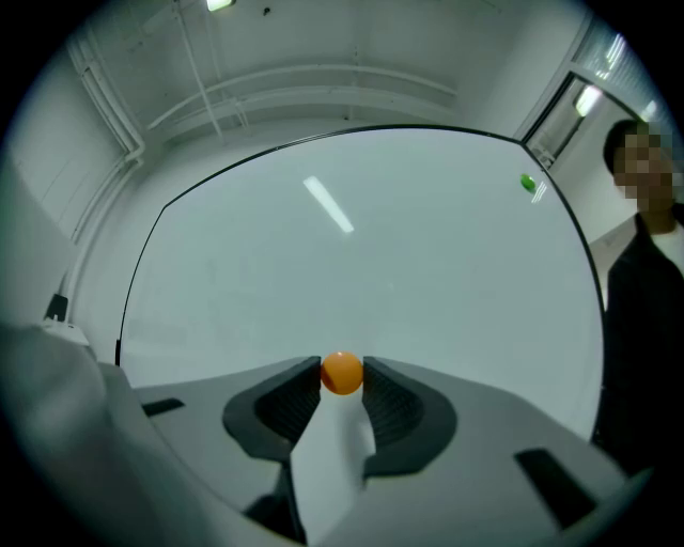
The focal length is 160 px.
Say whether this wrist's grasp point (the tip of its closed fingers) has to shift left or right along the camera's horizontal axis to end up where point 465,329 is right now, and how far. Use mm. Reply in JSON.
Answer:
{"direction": "right", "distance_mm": 114}

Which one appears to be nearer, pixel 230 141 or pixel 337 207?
pixel 337 207

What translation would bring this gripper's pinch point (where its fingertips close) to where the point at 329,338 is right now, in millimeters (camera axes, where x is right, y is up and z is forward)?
(-5, -5, 33)

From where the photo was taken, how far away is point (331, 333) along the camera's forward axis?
14.1 centimetres

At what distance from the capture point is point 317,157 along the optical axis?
248 millimetres

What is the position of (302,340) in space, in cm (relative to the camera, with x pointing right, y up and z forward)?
(-3.8, -6.3, 14.4)

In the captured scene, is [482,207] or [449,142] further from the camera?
[449,142]

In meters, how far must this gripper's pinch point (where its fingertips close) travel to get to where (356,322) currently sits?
0.04

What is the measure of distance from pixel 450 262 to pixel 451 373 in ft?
0.33

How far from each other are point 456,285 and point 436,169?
6.73 inches

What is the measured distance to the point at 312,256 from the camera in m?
0.17

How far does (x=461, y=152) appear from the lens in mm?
193

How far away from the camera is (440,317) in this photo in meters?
0.13

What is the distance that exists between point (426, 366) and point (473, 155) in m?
0.32

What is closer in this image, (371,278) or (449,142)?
(371,278)

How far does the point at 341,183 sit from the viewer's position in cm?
20.9

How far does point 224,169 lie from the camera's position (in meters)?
0.34

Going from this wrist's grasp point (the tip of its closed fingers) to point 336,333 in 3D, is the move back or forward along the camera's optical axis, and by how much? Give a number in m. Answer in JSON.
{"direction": "forward", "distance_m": 0.034}

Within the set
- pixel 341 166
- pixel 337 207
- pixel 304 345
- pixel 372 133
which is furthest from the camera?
pixel 372 133

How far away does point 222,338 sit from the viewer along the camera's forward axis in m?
0.16

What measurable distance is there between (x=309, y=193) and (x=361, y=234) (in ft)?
0.35

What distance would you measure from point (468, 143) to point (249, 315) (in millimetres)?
438

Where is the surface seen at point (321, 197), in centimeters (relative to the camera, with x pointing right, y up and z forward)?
(-3.0, 10.5, 20.7)

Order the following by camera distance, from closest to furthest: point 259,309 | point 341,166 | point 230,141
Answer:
point 259,309, point 341,166, point 230,141

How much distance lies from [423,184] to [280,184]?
0.724 ft

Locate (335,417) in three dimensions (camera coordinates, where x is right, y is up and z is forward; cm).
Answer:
(-0.7, -12.5, 11.3)

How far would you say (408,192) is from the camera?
180 millimetres
